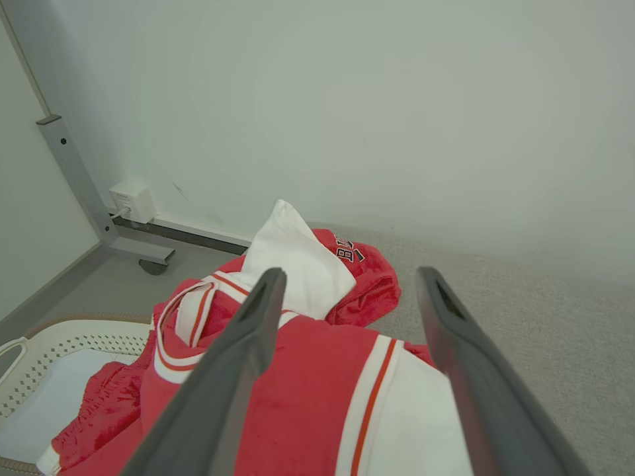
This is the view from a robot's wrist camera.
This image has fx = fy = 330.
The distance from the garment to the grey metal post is 757mm.
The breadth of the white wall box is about 98mm.
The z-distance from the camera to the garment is 171mm.
